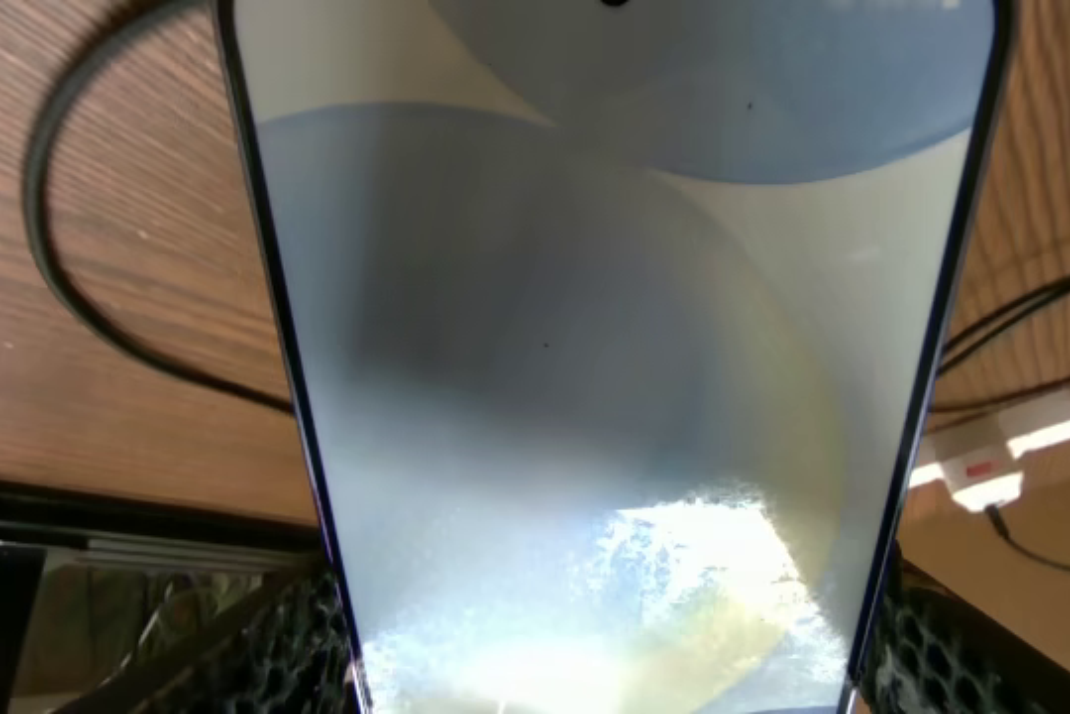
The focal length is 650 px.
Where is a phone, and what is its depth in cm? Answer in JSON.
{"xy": [611, 201], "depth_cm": 6.7}
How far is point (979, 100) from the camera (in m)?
0.062
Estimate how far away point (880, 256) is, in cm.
6.8
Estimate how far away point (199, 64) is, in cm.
14.5
